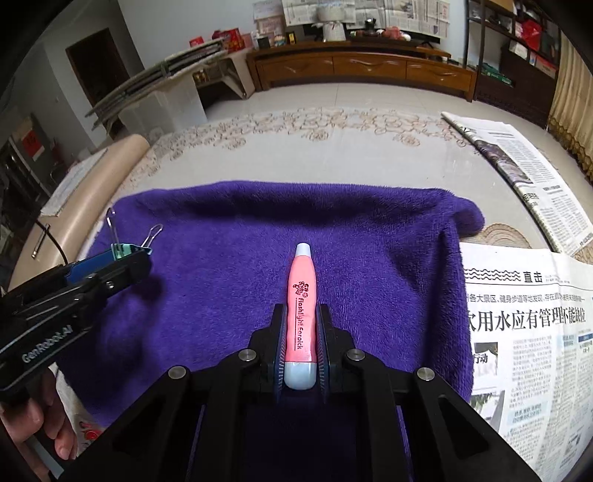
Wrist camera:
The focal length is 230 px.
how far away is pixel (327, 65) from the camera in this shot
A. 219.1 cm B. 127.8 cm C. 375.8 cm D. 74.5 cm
B

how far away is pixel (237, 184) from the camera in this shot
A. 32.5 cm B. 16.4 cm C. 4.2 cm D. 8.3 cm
B

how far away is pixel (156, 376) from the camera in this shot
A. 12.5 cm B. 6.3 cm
A

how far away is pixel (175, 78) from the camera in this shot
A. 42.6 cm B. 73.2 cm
B

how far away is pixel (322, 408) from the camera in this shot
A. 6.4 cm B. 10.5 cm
B

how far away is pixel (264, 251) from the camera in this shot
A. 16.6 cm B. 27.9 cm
A

